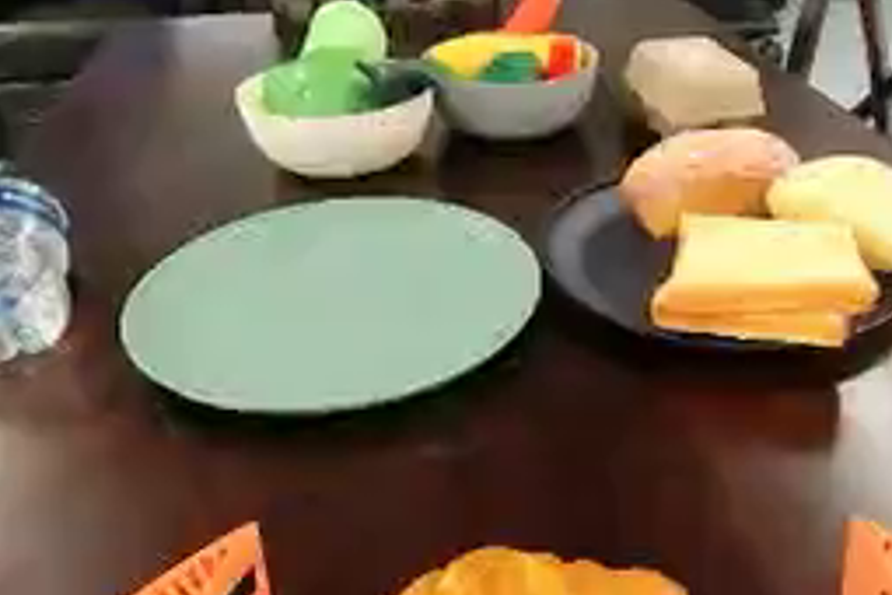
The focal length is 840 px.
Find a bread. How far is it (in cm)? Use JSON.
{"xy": [767, 267], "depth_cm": 48.7}
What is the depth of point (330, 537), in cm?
37.9
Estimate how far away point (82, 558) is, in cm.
36.8
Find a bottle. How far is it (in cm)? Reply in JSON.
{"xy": [5, 274], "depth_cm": 48.0}
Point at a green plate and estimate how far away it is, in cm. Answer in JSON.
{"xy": [334, 309], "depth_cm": 52.8}
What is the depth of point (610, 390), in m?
0.471
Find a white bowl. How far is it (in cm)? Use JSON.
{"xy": [334, 141], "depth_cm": 66.9}
